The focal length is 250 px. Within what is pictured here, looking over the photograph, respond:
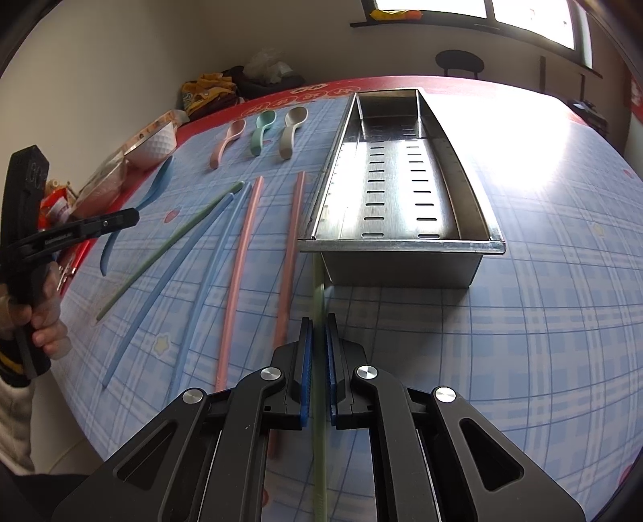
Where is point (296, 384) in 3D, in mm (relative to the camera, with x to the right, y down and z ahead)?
(-7, 39, 76)

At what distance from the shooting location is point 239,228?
20.5 cm

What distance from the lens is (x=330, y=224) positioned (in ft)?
0.474

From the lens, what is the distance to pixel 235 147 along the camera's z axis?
343 mm

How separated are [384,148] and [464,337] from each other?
0.659 ft

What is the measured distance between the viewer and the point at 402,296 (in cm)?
13.0

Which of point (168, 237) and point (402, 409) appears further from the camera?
point (168, 237)

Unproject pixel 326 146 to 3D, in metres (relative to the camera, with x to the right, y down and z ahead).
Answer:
(0.010, -0.138, 0.262)

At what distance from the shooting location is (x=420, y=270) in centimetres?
11.8

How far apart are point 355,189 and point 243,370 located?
0.158m

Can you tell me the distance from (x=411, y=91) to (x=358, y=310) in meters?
0.294

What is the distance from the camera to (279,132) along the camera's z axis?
1.101 ft

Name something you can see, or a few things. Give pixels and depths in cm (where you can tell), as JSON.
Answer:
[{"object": "pale green plastic chopstick", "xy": [320, 361]}, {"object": "long perforated steel utensil tray", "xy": [402, 245], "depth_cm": 10.2}]

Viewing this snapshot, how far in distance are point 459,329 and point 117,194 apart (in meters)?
0.671

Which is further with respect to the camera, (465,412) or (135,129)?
(135,129)

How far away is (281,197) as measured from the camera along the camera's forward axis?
0.217 m

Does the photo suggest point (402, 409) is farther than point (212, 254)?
No

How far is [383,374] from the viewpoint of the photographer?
76mm
